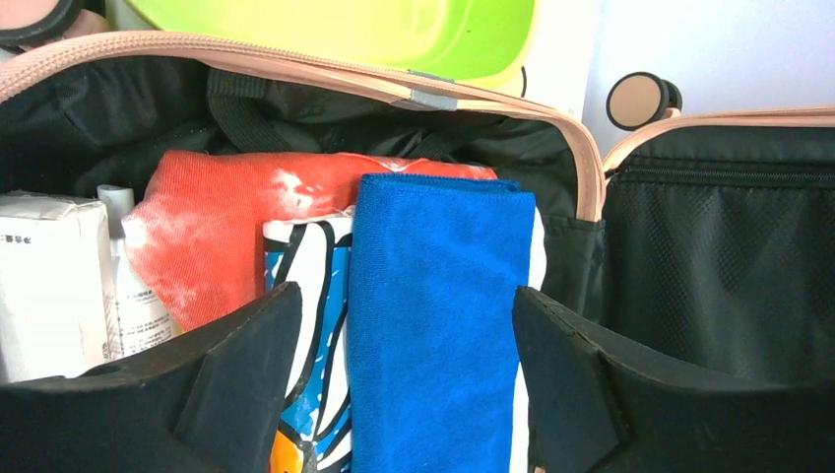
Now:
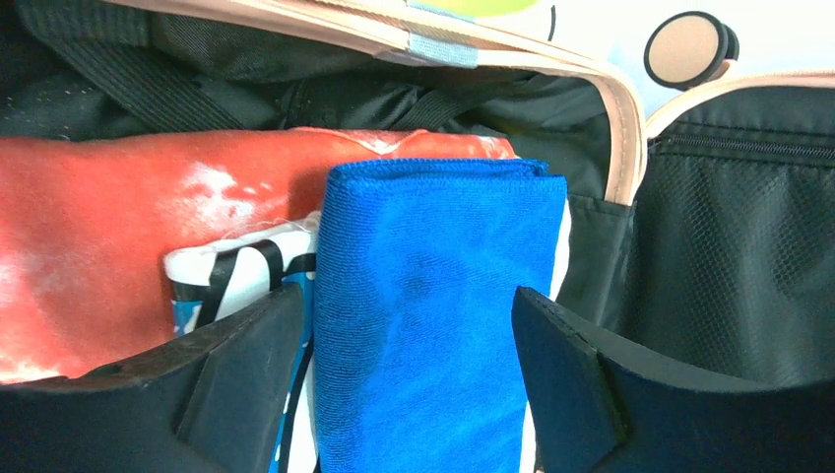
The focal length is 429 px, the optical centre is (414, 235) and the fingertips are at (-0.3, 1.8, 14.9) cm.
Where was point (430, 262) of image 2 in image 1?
[430, 247]
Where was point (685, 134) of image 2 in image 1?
[639, 165]
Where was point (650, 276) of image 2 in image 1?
[622, 282]
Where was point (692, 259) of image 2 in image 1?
[652, 266]
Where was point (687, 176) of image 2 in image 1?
[643, 199]
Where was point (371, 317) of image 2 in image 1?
[387, 283]
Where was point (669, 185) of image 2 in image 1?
[629, 207]
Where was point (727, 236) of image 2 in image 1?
[677, 245]
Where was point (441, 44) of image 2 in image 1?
[432, 96]
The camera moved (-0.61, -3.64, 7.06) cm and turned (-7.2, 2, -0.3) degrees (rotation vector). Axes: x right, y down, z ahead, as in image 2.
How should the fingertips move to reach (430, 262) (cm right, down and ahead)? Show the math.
Match in image 1: (430, 247)
Lens distortion: small
With the camera's turn undone = (430, 247) rotated by (7.2, -2, 0.3) degrees = (415, 193)
Disparity in y = 193 − 262 = -69 px
Pixels from centre = 193 − 235 = -42 px
Depth = (focal length × move down − pixels from centre × move ahead) / disparity = (429 × (-3.64) − (-42) × 7.06) / (-69) = (-1561.56 − (-296.52)) / (-69) = -1265.04 / (-69) = 18.3 cm
Right of the camera = (x − centre x) × depth / focal length = (430 − 414) × 18.3 / 429 = 0.7 cm
Down from the camera = (y − centre y) × depth / focal length = (262 − 235) × 18.3 / 429 = 1.2 cm
Offset = (right, down, depth) − fingertips = (0.7, 1.2, 18.3) − (-0.3, 1.8, 14.9) = (1.0, -0.6, 3.4) cm
Is that point where the fingertips would close? no
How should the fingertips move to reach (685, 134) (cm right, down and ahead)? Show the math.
Match in image 1: (639, 165)
Lens distortion: small
With the camera's turn undone = (639, 165) rotated by (7.2, -2, 0.3) degrees = (627, 111)
Disparity in x = 627 − 685 = -58 px
Pixels from centre = 627 − 414 = 213 px
Depth = (focal length × move right − pixels from centre × move ahead) / disparity = (429 × (-0.61) − 213 × 7.06) / (-58) = (-261.69 − 1503.78) / (-58) = -1765.47 / (-58) = 30.4 cm
Right of the camera ≈ 19.5 cm
Down from the camera ≈ -7.3 cm
Offset = (right, down, depth) − fingertips = (19.5, -7.3, 30.4) − (-0.3, 1.8, 14.9) = (19.8, -9.1, 15.5) cm
Is that point where the fingertips would close? no
